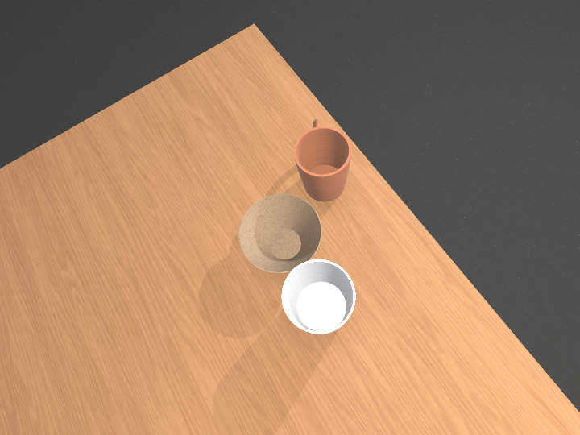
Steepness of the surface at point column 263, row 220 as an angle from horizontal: 61 deg
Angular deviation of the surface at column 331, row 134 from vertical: 2 deg
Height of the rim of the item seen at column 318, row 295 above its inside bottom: 8.6 centimetres
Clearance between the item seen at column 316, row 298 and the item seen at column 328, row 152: 10.3 centimetres
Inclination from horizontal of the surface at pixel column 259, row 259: 61 deg
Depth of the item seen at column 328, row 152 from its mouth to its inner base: 8.9 centimetres
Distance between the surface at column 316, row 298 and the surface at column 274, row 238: 10.2 centimetres
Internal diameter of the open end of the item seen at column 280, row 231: 10.4 centimetres
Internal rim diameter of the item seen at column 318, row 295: 7.7 centimetres
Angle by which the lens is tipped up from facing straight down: 22 deg
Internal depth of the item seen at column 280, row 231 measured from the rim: 5.3 centimetres
